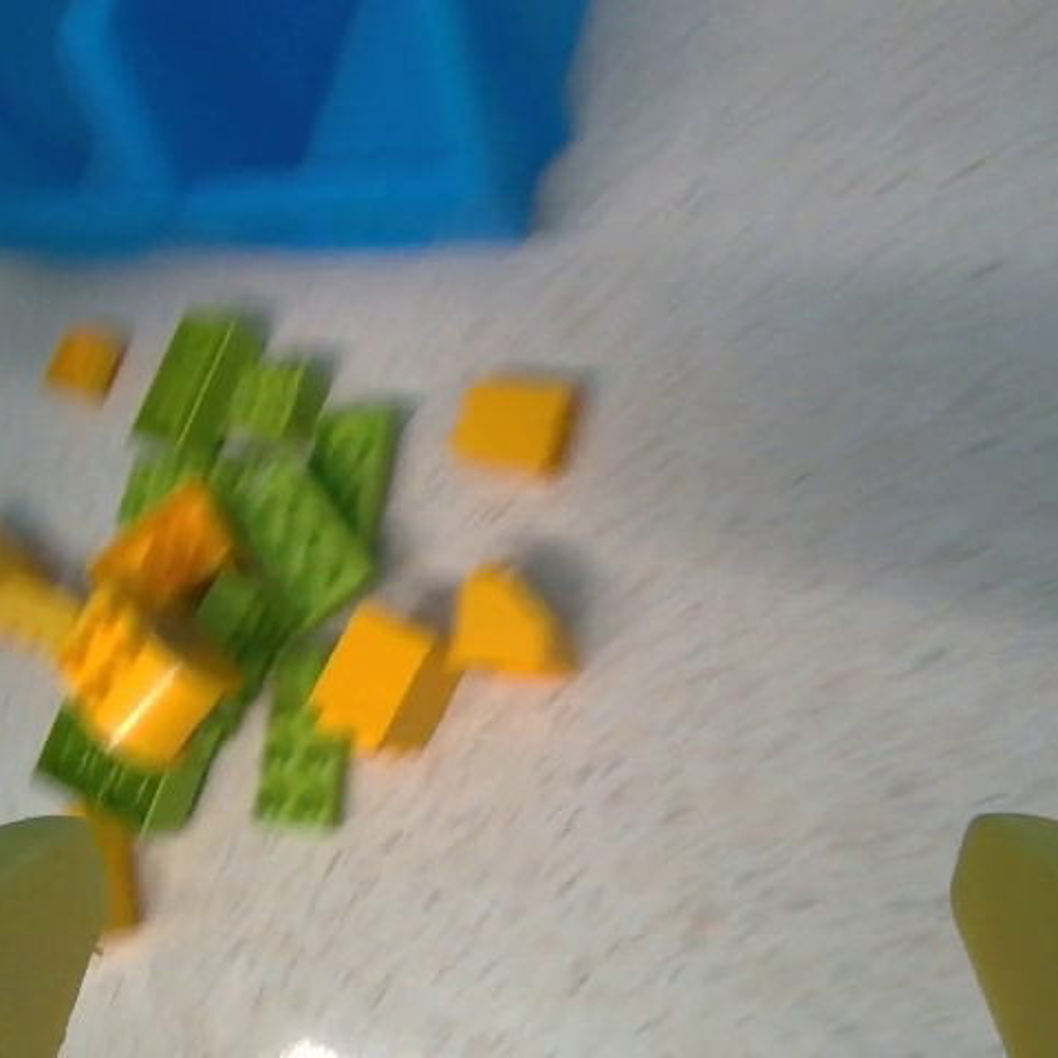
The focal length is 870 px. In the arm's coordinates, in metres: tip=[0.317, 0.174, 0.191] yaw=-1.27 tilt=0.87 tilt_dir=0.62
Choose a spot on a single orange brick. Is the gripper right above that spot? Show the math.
Single orange brick: pixel (512, 419)
Going straight down, the gripper lands at: (741, 854)
Offset right in the picture ≈ -0.063 m
Offset up in the picture ≈ 0.146 m
Picture right, in the arm's axes = (cos(yaw), sin(yaw)) = (cos(-1.27), sin(-1.27)) = (0.296, -0.955)
Picture up, in the arm's axes = (-sin(yaw), cos(yaw)) = (0.955, 0.296)
Move = offset right × picture right + offset up × picture up = -0.063 × (0.296, -0.955) + 0.146 × (0.955, 0.296) = (0.121, 0.103) m
Target = tip + move = (0.317, 0.174) + (0.121, 0.103) = (0.438, 0.277) m
Distance to move = √(0.121² + 0.103²) = 0.159 m
Lined up (within 0.02 m)? 0.159 ≥ 0.02, so no
